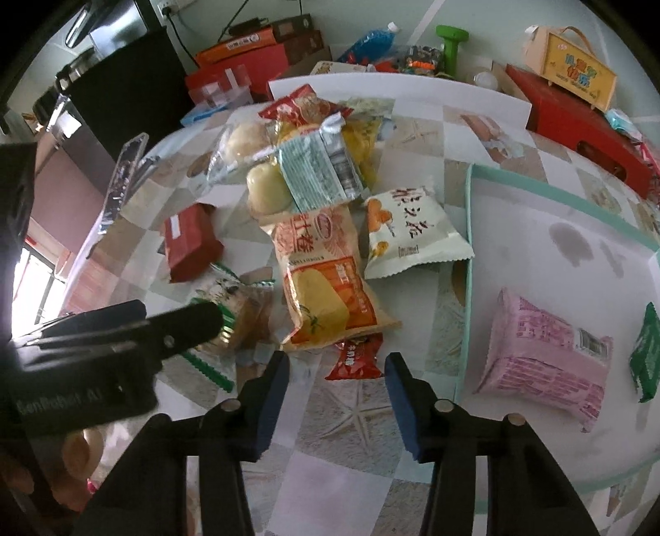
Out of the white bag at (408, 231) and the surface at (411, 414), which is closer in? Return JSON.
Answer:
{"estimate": "surface at (411, 414)"}
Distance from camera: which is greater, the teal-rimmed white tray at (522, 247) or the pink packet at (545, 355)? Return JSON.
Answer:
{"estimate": "teal-rimmed white tray"}
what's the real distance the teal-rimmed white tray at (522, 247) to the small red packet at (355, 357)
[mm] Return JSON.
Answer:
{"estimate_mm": 153}
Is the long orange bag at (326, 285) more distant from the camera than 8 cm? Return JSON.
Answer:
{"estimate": true}
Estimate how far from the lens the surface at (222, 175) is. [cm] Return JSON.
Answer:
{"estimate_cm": 22.2}
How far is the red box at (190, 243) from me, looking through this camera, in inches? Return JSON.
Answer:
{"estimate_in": 6.9}
